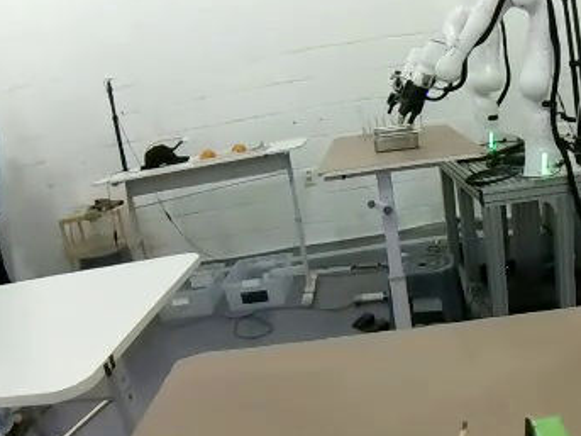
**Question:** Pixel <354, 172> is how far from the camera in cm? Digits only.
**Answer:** 222

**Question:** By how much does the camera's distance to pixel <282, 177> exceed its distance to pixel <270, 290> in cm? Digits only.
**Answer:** 60

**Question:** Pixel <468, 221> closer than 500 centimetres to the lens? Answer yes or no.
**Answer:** yes

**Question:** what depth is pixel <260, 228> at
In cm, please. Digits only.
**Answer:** 440

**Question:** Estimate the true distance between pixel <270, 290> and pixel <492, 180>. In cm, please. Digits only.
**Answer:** 178

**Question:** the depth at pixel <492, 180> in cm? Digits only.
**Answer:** 228

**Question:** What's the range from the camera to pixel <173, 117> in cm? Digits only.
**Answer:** 429

